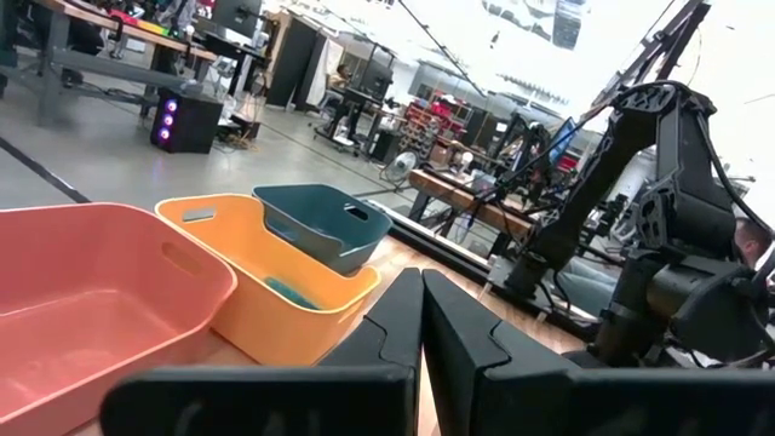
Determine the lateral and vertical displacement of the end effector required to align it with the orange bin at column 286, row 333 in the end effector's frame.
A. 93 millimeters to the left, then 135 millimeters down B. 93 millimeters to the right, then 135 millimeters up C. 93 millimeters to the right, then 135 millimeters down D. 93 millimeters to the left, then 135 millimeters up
A
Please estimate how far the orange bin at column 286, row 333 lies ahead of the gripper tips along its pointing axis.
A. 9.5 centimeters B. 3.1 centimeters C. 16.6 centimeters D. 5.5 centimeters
C
